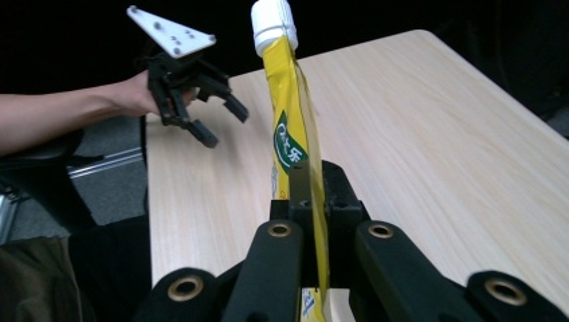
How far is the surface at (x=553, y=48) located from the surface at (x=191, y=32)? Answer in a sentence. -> The direct distance between the surface at (x=553, y=48) and the surface at (x=191, y=32) works out to 1.371 m.
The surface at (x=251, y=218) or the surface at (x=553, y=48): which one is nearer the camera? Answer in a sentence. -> Of the surface at (x=251, y=218) and the surface at (x=553, y=48), nearest the camera position is the surface at (x=251, y=218).
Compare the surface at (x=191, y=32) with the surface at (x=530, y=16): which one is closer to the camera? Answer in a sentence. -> The surface at (x=191, y=32) and the surface at (x=530, y=16) differ in depth, and the closer of them is the surface at (x=191, y=32).
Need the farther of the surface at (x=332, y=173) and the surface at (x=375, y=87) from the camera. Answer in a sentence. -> When the surface at (x=332, y=173) and the surface at (x=375, y=87) are compared by camera distance, the farther is the surface at (x=375, y=87).
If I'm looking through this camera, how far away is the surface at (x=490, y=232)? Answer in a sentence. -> The surface at (x=490, y=232) is at a depth of 0.350 m.
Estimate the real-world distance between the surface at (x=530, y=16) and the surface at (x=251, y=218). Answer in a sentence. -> The straight-line distance between the surface at (x=530, y=16) and the surface at (x=251, y=218) is 1.382 m.
